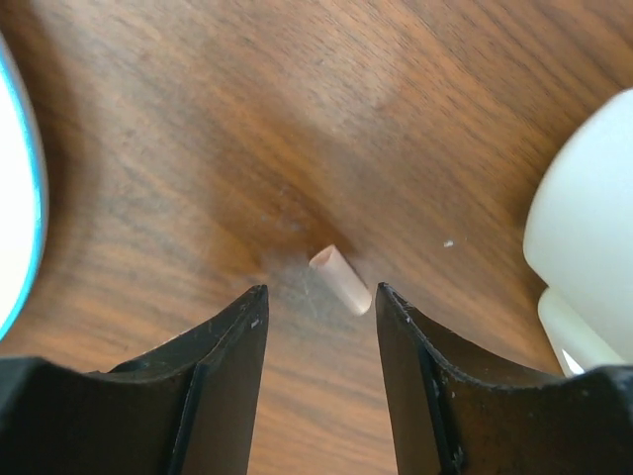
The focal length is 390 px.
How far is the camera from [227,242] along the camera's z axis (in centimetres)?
15.3

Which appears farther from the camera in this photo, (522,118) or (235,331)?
(522,118)

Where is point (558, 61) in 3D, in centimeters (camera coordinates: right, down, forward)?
(9.0, -7.0, 14.7)

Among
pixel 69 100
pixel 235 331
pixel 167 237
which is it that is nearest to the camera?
pixel 235 331

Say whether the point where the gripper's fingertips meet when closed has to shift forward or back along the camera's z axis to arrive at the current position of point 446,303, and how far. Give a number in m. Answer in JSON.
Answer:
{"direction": "forward", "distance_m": 0.034}

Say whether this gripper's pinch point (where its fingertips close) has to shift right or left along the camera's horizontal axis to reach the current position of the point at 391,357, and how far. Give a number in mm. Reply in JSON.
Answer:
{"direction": "right", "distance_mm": 20}

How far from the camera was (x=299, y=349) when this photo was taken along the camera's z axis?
179 millimetres

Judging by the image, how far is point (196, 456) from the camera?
70mm

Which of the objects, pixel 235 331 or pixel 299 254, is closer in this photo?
pixel 235 331

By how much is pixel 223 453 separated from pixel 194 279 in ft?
0.28

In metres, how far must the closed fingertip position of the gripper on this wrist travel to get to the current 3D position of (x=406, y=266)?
0.04

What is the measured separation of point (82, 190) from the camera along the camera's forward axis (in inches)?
5.35

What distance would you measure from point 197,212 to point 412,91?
9.2cm

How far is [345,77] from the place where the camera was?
0.14m

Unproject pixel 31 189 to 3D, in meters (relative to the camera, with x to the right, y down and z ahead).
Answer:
(-0.087, -0.016, 0.114)

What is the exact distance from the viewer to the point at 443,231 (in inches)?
6.60

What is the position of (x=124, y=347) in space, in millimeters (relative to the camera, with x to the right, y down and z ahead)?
(-84, 44, 163)

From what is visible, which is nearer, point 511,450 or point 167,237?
point 511,450

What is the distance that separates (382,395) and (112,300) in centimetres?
13.5

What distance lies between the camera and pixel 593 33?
145mm

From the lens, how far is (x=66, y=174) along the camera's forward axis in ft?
0.44

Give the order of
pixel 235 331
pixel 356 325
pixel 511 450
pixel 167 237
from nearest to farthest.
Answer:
pixel 511 450, pixel 235 331, pixel 167 237, pixel 356 325

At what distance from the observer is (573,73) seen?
5.92 inches

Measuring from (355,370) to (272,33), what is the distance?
0.488 ft

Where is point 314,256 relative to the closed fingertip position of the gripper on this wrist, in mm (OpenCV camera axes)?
(-3, -12, 12)

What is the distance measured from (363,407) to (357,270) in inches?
3.14

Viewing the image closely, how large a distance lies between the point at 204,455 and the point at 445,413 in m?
0.05
